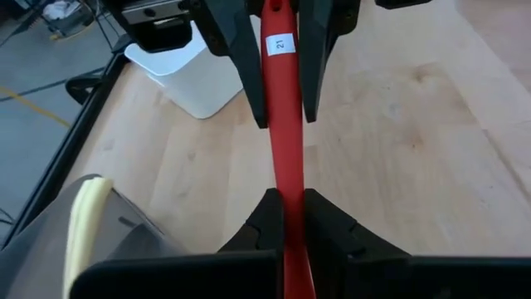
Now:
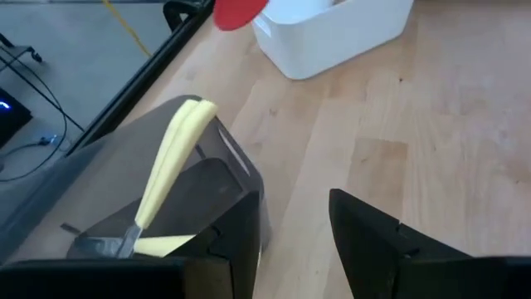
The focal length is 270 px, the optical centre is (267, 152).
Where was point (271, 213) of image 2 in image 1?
hidden
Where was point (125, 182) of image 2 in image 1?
[50, 284]
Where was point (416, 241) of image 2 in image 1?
on the gripper
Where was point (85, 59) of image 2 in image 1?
[23, 155]
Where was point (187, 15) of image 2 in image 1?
[92, 87]
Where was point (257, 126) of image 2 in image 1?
[180, 175]
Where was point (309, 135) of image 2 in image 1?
[229, 167]
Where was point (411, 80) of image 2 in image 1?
hidden
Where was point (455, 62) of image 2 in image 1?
[338, 56]
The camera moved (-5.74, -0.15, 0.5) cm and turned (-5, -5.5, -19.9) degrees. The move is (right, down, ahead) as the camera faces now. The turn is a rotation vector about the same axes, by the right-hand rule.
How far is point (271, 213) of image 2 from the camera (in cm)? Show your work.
Match in image 1: hidden, so can't triangulate
Depth by eye ~ 24.3 cm
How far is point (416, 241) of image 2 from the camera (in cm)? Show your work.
Match in image 1: it moves with the camera, so can't triangulate
Depth by eye ~ 6.4 cm
